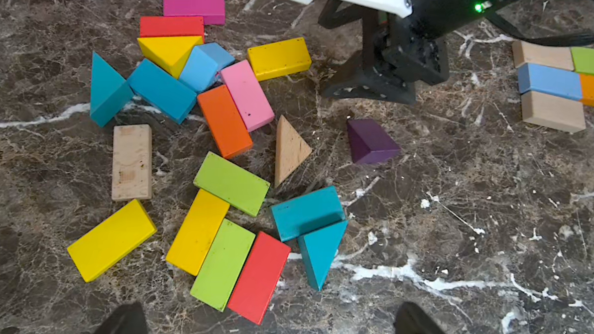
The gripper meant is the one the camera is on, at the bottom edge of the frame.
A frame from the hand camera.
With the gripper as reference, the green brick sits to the left.
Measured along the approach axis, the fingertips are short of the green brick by 5.2 inches.
